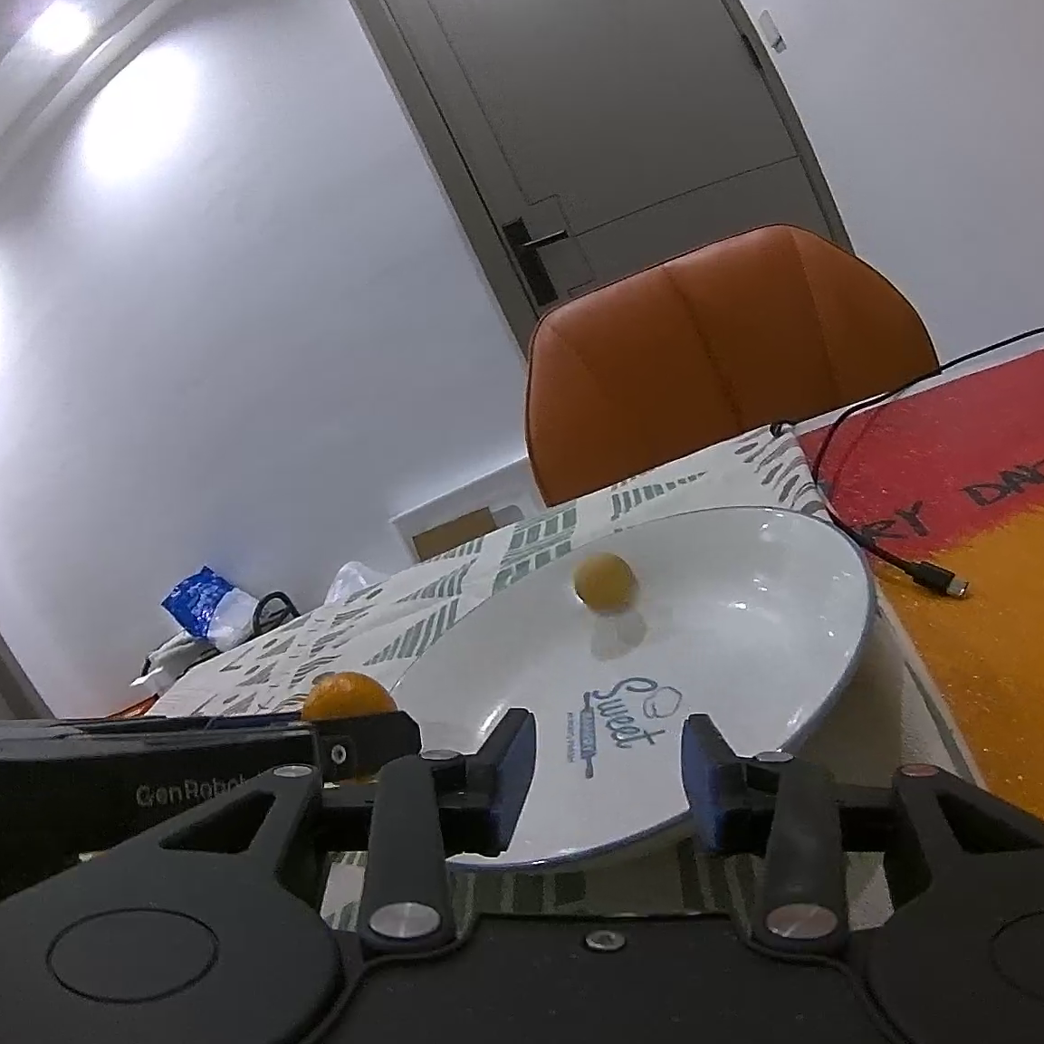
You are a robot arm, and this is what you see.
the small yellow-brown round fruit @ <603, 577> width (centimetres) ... 3
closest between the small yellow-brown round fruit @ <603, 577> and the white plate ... white plate
